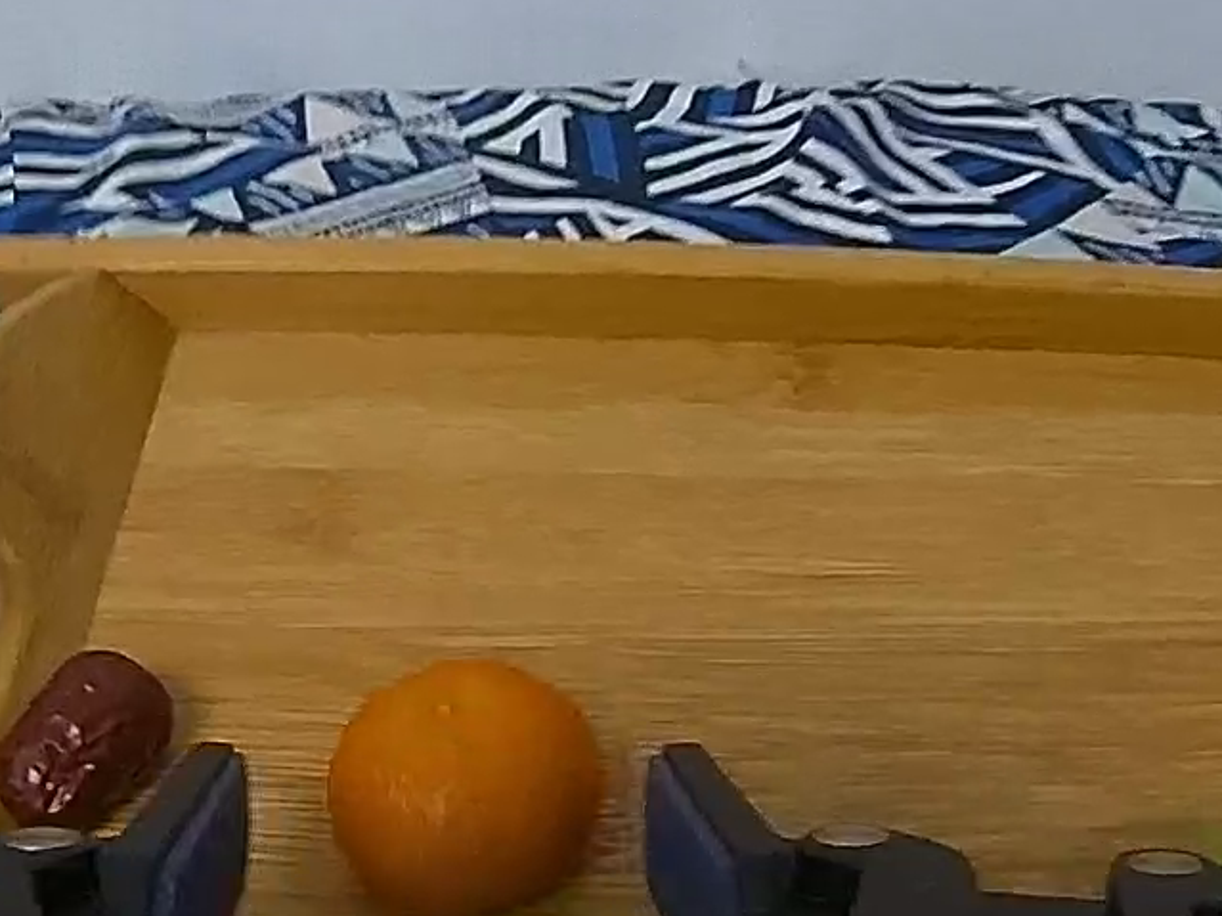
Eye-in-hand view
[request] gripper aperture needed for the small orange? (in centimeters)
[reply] About 3.6 centimetres.
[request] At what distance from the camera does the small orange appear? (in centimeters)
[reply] Roughly 17.2 centimetres.
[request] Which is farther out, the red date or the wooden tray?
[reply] The wooden tray is more distant.
